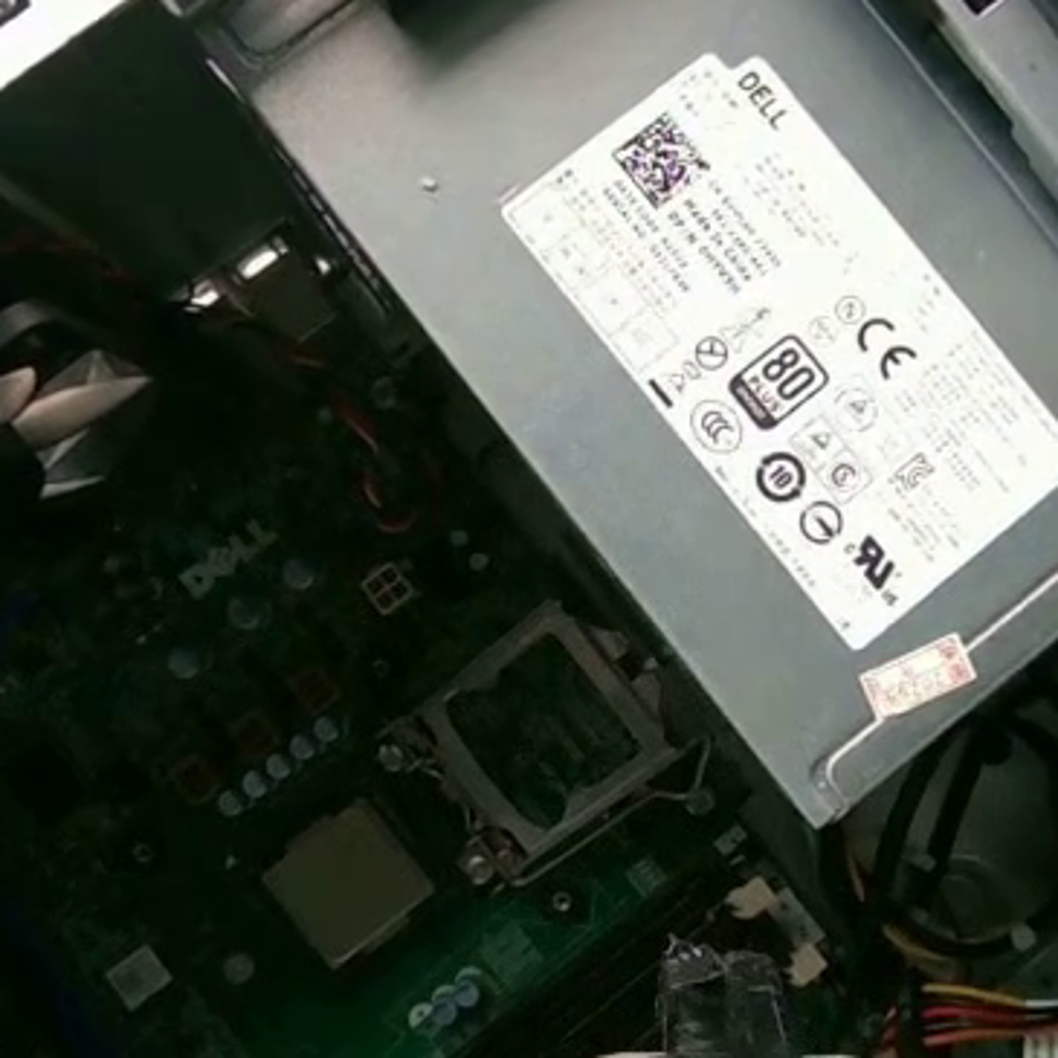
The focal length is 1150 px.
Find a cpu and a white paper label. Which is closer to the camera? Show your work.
Cpu: pixel (343, 882), depth ~ 28.5 cm
White paper label: pixel (792, 355), depth ~ 15.9 cm
Compare the depths: 15.9 < 28.5
Closer to the camera: white paper label
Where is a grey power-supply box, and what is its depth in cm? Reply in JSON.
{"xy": [601, 328], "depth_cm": 15.7}
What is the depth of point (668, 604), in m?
0.156
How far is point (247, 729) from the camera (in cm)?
28.4
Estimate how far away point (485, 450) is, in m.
0.298
